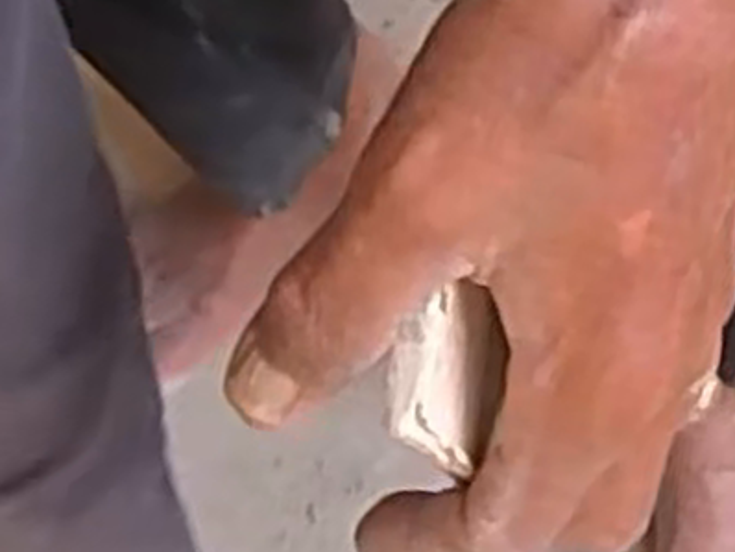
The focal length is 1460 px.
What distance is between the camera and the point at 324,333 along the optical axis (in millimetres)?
262

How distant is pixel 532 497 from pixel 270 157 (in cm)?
40.7

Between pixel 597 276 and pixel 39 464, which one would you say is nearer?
pixel 597 276

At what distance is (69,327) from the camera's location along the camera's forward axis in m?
0.34

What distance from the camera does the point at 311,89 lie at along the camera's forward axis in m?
0.68

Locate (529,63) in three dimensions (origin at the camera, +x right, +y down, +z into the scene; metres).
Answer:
(0.026, -0.035, 0.239)

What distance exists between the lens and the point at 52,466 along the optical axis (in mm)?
344

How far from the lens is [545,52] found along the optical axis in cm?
23.9

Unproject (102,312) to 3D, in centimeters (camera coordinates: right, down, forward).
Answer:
(-6.2, 0.9, 35.4)

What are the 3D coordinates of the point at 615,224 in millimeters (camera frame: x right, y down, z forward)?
(42, -9, 247)

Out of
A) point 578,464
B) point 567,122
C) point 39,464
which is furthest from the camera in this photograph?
point 39,464

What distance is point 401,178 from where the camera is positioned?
0.24 m

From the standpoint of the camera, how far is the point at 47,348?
1.115 ft

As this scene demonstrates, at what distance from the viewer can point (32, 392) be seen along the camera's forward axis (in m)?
0.34

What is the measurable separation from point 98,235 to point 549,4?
0.15 m

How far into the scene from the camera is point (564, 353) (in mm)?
256

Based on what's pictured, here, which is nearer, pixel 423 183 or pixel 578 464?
pixel 423 183

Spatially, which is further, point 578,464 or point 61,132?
point 61,132

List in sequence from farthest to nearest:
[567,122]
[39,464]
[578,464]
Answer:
[39,464] → [578,464] → [567,122]

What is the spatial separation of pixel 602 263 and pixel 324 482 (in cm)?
44.0
